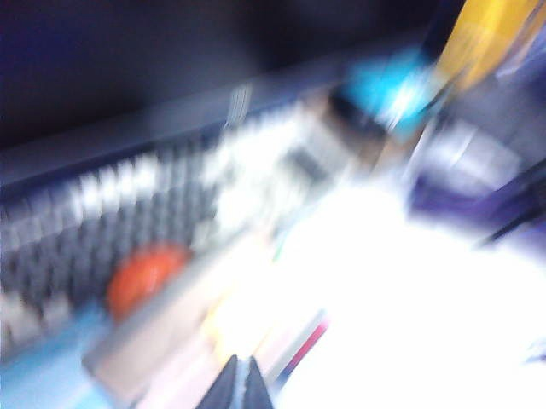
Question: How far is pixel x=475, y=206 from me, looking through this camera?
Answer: It's 0.467 m away.

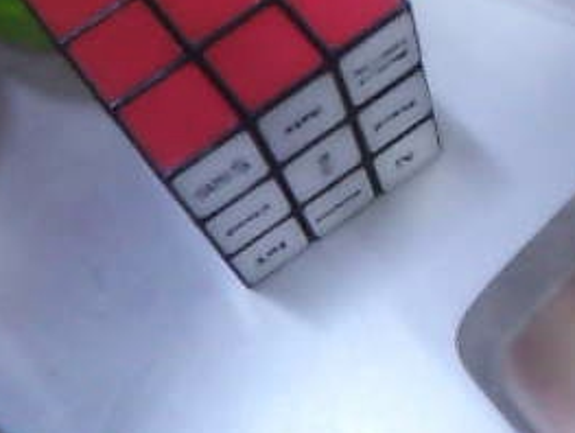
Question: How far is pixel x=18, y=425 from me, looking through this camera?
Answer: It's 0.237 m away.

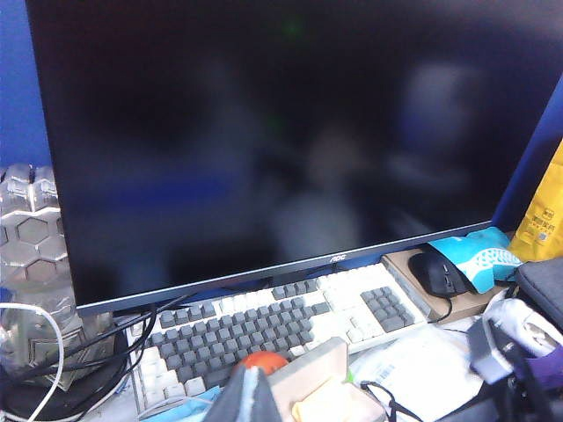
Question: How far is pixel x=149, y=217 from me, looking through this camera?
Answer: It's 0.371 m away.

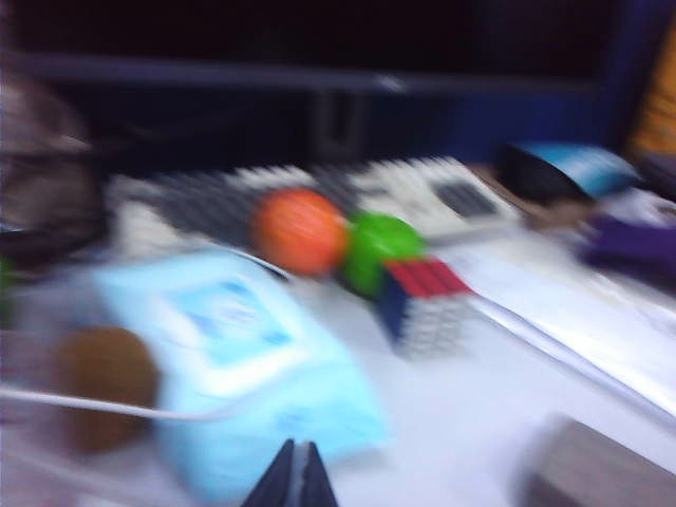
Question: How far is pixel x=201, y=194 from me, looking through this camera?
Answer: It's 0.489 m away.

